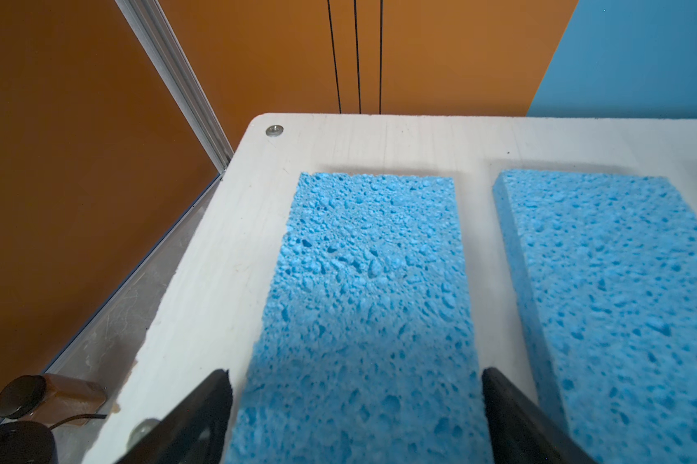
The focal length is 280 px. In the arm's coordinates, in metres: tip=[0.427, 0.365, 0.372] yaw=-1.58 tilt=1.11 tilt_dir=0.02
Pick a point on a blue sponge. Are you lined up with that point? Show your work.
Blue sponge: pixel (361, 403)
Where the gripper would land if lowered straight down: (355, 383)
Error right in the image ≈ 0.002 m
Error up in the image ≈ -0.006 m
Image right, in the arm's axes = (cos(yaw), sin(yaw)) = (cos(-1.58), sin(-1.58)) = (-0.009, -1.000)
Image up, in the arm's axes = (-sin(yaw), cos(yaw)) = (1.000, -0.009)
Move = error right × image right + error up × image up = 0.002 × (-0.009, -1.000) + (-0.006) × (1.000, -0.009) = (-0.006, -0.002) m
Target = tip + move = (0.427, 0.365) + (-0.006, -0.002) = (0.421, 0.363) m
Distance to move = √((-0.006)² + (-0.002)²) = 0.006 m
Lined up (within 0.02 m)? 0.006 < 0.02, so yes
